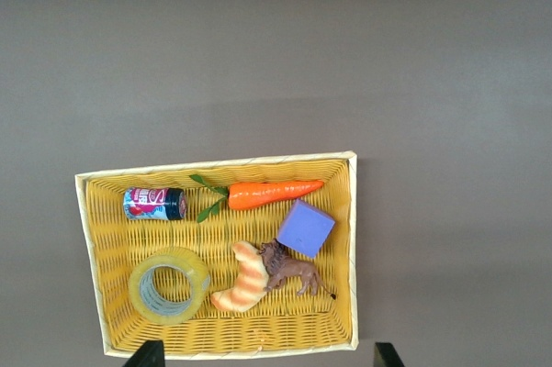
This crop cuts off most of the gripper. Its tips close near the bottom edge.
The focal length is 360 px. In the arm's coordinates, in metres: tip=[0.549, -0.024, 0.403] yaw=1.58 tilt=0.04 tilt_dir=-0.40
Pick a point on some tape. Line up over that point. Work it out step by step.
Tape: at (162, 311)
Spot straight below the gripper: (289, 228)
Offset right in the picture ≈ -0.201 m
Offset up in the picture ≈ -0.132 m
Picture right, in the arm's axes = (cos(yaw), sin(yaw)) = (cos(1.58), sin(1.58)) = (-0.009, 1.000)
Picture up, in the arm's axes = (-sin(yaw), cos(yaw)) = (-1.000, -0.009)
Move = offset right × picture right + offset up × picture up = -0.201 × (-0.009, 1.000) + (-0.132) × (-1.000, -0.009) = (0.134, -0.200) m
New position = tip + move = (0.549, -0.024) + (0.134, -0.200) = (0.683, -0.224) m
Length of the move = √(0.134² + (-0.200)²) = 0.241 m
Lined up to begin with (within 0.02 m)? 0.241 ≥ 0.02, so no
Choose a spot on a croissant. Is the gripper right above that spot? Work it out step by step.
Croissant: at (245, 294)
Spot straight below the gripper: (289, 228)
Offset right in the picture ≈ -0.070 m
Offset up in the picture ≈ -0.105 m
Picture right, in the arm's axes = (cos(yaw), sin(yaw)) = (cos(1.58), sin(1.58)) = (-0.009, 1.000)
Picture up, in the arm's axes = (-sin(yaw), cos(yaw)) = (-1.000, -0.009)
Move = offset right × picture right + offset up × picture up = -0.070 × (-0.009, 1.000) + (-0.105) × (-1.000, -0.009) = (0.106, -0.069) m
New position = tip + move = (0.549, -0.024) + (0.106, -0.069) = (0.655, -0.093) m
Length of the move = √(0.106² + (-0.069)²) = 0.126 m
Lined up (within 0.02 m)? 0.126 ≥ 0.02, so no
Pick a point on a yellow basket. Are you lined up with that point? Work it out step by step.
Yellow basket: at (288, 323)
Spot straight below the gripper: (289, 228)
Offset right in the picture ≈ -0.005 m
Offset up in the picture ≈ -0.162 m
Picture right, in the arm's axes = (cos(yaw), sin(yaw)) = (cos(1.58), sin(1.58)) = (-0.009, 1.000)
Picture up, in the arm's axes = (-sin(yaw), cos(yaw)) = (-1.000, -0.009)
Move = offset right × picture right + offset up × picture up = -0.005 × (-0.009, 1.000) + (-0.162) × (-1.000, -0.009) = (0.162, -0.004) m
New position = tip + move = (0.549, -0.024) + (0.162, -0.004) = (0.711, -0.028) m
Length of the move = √(0.162² + (-0.004)²) = 0.162 m
Lined up (within 0.02 m)? 0.162 ≥ 0.02, so no
